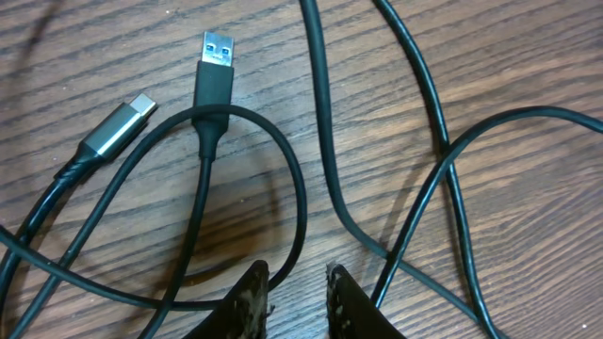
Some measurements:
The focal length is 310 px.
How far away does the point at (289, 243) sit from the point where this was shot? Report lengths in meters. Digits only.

0.131

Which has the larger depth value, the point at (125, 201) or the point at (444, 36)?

point at (444, 36)

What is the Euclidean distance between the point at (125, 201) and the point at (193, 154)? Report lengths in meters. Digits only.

0.031

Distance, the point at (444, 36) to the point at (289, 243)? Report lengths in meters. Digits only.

0.124

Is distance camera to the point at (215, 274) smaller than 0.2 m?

Yes

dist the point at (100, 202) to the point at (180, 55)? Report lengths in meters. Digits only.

0.066

